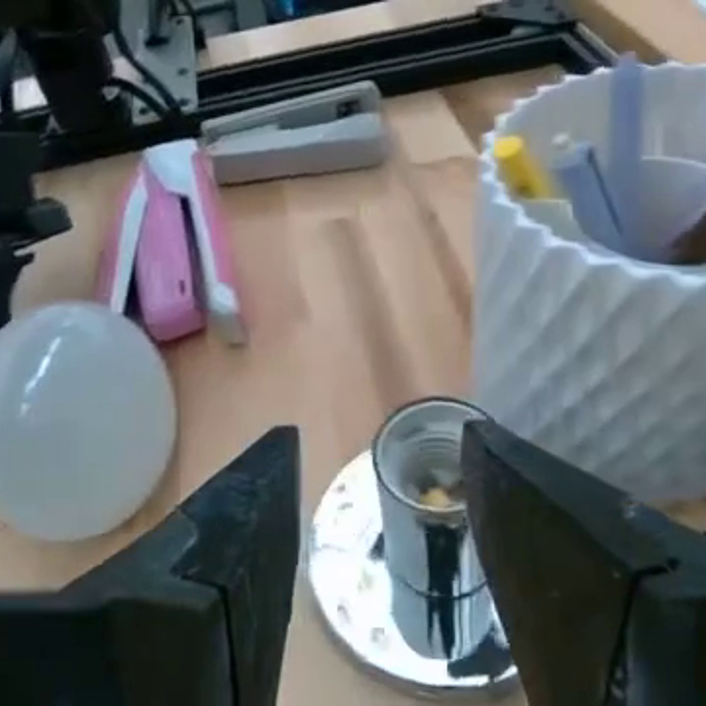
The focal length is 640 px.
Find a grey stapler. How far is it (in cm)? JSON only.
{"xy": [314, 134], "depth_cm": 41.9}
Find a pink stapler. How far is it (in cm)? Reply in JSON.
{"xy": [167, 252], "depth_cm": 34.9}
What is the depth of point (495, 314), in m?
0.218
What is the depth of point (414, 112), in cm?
46.4
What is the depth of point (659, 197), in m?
0.219
